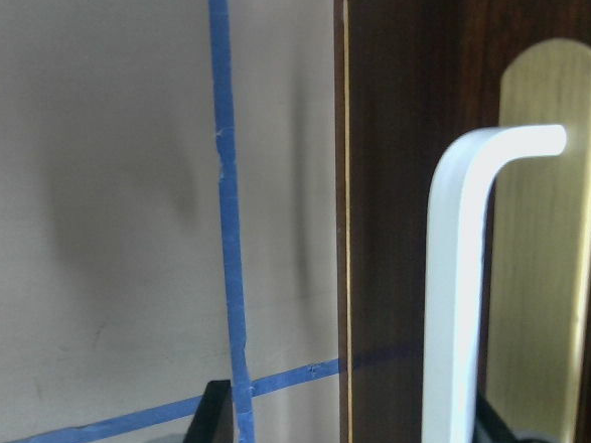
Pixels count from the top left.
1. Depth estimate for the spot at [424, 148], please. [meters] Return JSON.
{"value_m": 0.188}
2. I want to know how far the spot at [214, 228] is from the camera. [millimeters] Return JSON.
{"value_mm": 248}
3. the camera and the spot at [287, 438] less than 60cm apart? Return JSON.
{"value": true}
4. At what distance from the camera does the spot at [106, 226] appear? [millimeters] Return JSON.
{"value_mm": 226}
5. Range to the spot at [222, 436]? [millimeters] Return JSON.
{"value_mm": 135}
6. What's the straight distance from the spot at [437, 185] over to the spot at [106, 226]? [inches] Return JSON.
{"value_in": 6.5}
